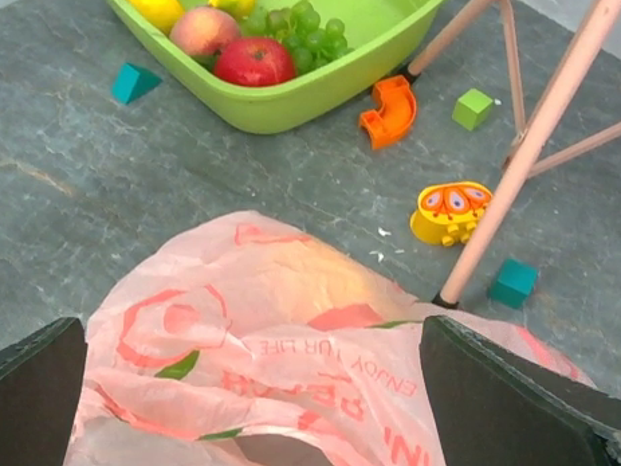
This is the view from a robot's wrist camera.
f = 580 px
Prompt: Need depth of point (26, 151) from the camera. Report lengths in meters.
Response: Point (26, 151) sits about 0.530 m away.

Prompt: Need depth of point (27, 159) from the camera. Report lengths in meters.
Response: Point (27, 159) sits about 0.525 m away.

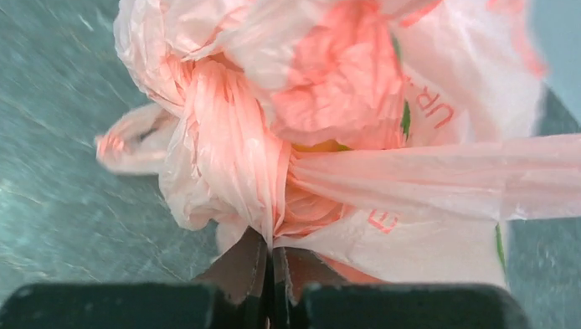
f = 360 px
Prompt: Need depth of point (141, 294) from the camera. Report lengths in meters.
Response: Point (141, 294) sits about 0.032 m away.

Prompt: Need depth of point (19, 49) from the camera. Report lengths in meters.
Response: Point (19, 49) sits about 0.239 m away.

